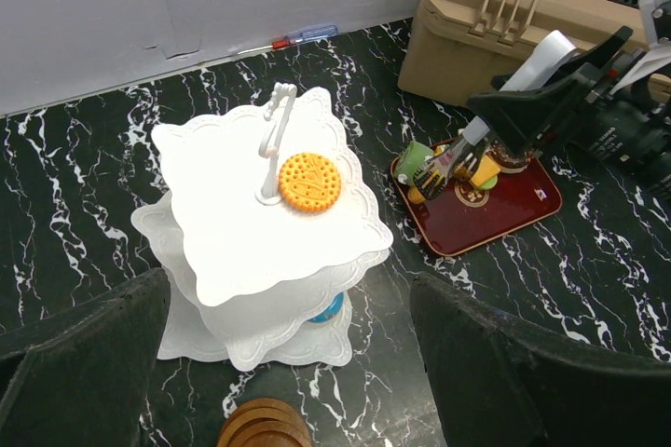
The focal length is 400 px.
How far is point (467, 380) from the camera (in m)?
0.100
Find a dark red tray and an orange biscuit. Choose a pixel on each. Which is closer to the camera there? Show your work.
Dark red tray: pixel (457, 227), depth ≈ 59.4 cm
Orange biscuit: pixel (308, 181), depth ≈ 30.3 cm
Depths: 30.3 < 59.4
Closer to the camera: orange biscuit
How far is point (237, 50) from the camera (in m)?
0.673
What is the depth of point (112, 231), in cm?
54.7
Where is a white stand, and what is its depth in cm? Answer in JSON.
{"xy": [262, 261], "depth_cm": 28.3}
